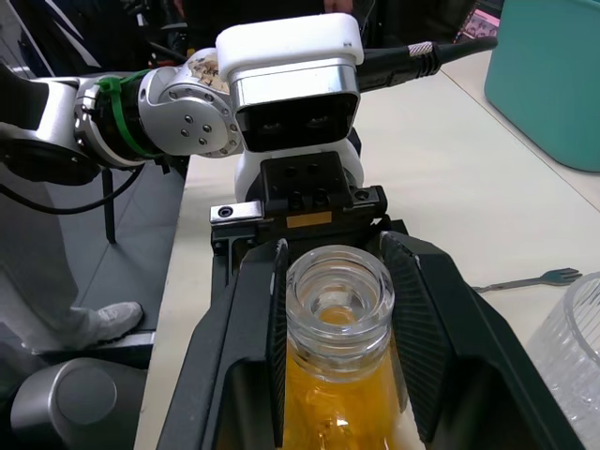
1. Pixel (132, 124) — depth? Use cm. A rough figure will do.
24
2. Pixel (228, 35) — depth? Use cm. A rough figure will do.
11
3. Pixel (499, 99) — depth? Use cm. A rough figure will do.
47
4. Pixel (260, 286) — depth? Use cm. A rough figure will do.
7
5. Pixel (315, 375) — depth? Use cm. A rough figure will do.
10
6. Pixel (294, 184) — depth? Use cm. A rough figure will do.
14
